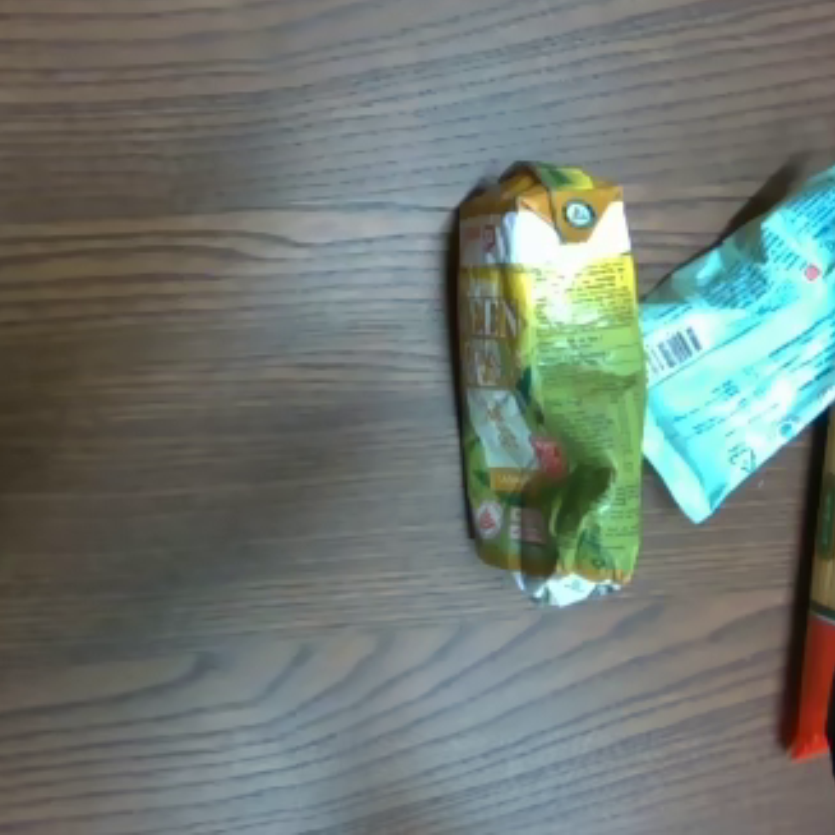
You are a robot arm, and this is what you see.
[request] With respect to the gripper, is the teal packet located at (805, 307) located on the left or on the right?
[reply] right
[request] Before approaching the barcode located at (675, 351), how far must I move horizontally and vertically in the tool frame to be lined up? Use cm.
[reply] right by 10.5 and down by 5.0
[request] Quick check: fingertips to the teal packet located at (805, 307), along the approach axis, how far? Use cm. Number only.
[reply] 20.5
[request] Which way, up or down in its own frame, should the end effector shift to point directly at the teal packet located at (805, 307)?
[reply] down
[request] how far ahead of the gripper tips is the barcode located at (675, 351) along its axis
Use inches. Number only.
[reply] 7.9
